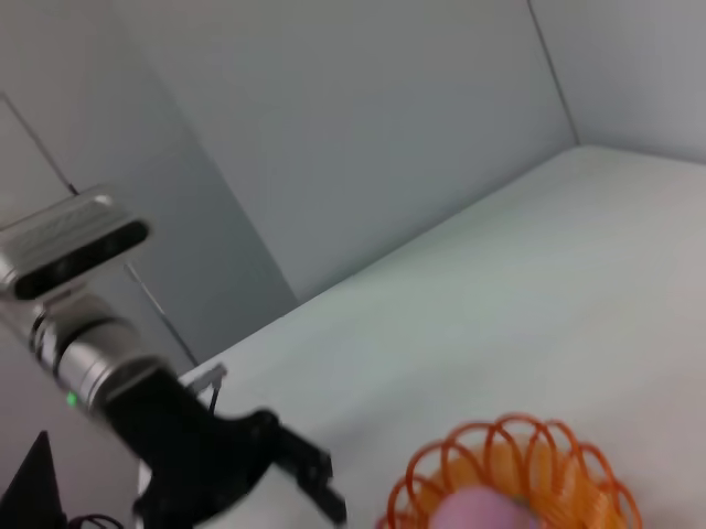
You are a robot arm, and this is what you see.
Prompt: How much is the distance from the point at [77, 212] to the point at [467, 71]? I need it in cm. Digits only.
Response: 50.8

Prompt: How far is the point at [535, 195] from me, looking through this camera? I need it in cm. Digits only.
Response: 71.9

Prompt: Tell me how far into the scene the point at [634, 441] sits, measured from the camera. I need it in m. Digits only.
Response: 0.374

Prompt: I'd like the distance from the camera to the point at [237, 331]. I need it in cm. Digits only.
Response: 118.3

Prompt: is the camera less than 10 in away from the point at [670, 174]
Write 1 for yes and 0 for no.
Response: 0

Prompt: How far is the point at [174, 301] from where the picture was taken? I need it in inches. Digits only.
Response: 44.9

